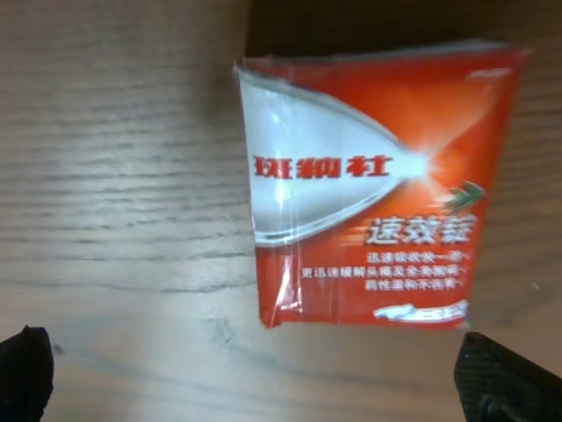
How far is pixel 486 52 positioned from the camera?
0.331 feet

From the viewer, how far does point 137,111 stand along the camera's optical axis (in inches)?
5.37

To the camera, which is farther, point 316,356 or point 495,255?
point 316,356

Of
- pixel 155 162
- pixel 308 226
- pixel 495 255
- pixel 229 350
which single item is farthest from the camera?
pixel 229 350

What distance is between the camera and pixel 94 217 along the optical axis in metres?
0.157

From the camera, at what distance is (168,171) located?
148 millimetres

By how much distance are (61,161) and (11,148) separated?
0.059ft

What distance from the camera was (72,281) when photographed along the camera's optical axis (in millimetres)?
172

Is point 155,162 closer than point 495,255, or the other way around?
point 155,162

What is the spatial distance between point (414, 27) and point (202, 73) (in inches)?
2.63

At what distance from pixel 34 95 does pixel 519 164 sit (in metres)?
0.169

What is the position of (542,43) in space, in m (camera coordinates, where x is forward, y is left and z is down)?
(0.130, -0.079, -0.051)

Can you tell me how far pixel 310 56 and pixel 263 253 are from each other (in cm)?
6.3

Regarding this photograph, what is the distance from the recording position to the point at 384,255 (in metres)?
0.122

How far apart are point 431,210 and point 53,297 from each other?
0.526 ft

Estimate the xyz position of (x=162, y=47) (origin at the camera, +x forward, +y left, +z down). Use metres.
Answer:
(0.127, 0.038, -0.052)

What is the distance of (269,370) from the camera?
201 millimetres

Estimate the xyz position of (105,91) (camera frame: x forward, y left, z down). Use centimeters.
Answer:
(13.3, 5.9, -4.0)

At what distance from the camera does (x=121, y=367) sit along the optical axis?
0.654 ft

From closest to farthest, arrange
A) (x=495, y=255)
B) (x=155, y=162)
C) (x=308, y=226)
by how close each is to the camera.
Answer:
(x=308, y=226), (x=155, y=162), (x=495, y=255)

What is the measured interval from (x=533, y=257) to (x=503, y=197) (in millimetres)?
33

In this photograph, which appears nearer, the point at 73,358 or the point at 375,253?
the point at 375,253

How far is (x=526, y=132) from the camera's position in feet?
0.470
